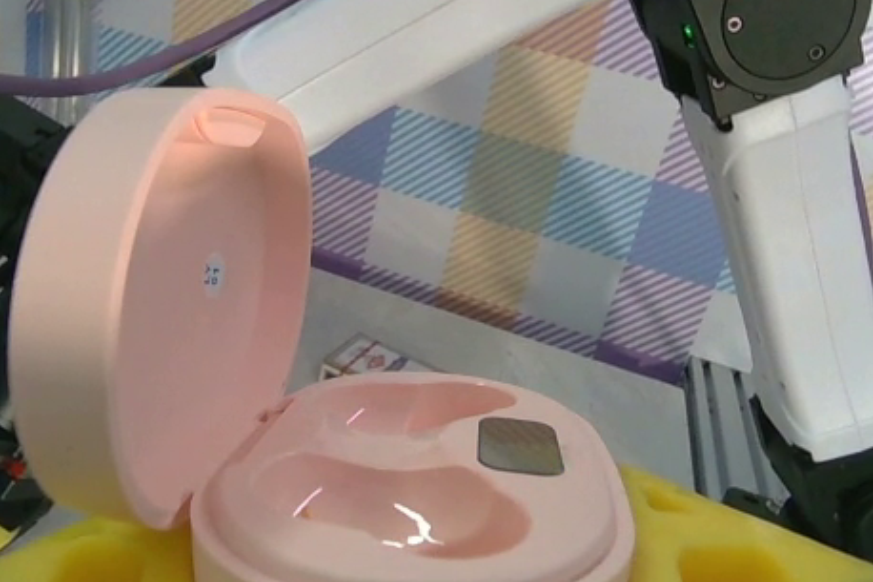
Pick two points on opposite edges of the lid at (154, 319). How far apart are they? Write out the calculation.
Real size ≈ 3.7 cm
Endpoints: (124, 518), (190, 90)
Size in pixels = √((190 − 124)² + (518 − 90)²) = 433 px
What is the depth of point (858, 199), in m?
0.326
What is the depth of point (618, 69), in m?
0.693
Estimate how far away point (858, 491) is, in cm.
37.6
